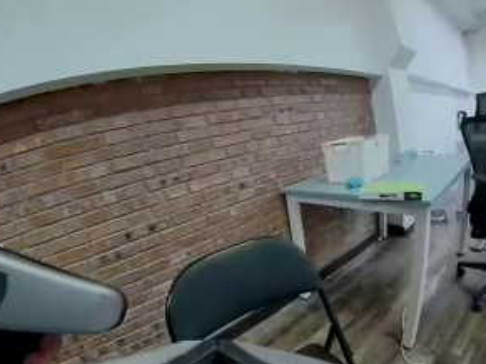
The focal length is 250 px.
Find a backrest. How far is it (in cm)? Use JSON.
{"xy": [222, 286], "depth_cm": 62.2}
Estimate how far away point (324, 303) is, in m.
0.683
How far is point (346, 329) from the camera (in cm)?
121.8
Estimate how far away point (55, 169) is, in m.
0.861
